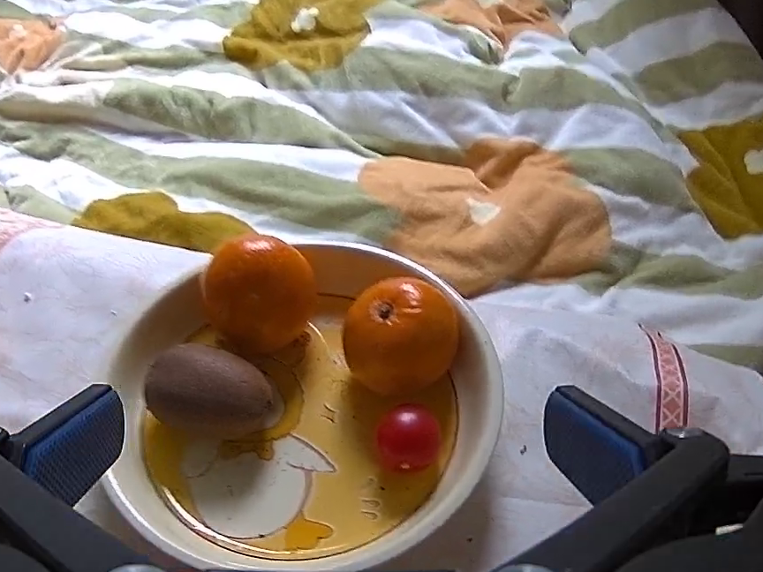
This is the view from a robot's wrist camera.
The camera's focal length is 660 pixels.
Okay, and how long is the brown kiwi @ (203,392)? roughly 2.6 in
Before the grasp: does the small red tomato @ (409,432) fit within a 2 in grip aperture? yes
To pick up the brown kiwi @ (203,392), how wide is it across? roughly 1.7 in
